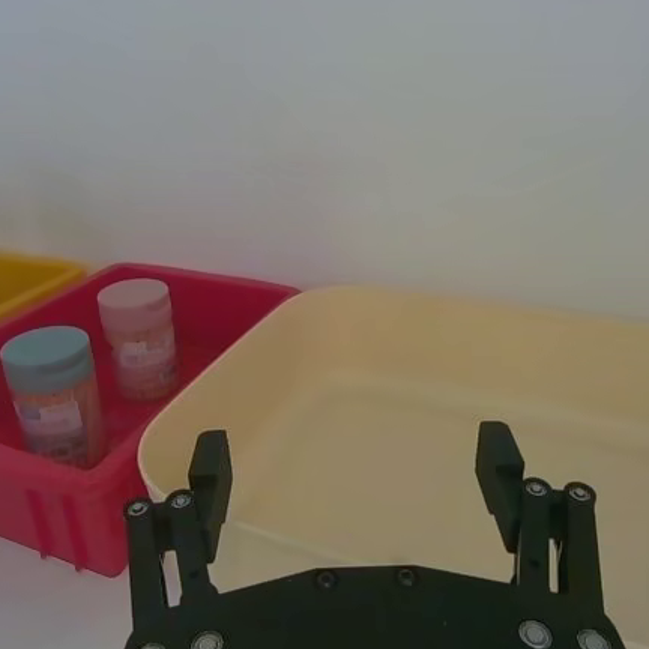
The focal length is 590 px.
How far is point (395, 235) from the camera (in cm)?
44.6
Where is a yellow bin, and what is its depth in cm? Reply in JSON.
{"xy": [5, 280], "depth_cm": 53.2}
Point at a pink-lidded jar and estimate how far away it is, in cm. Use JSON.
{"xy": [135, 305], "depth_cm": 40.6}
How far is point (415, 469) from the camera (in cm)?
38.0
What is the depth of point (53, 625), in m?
0.28
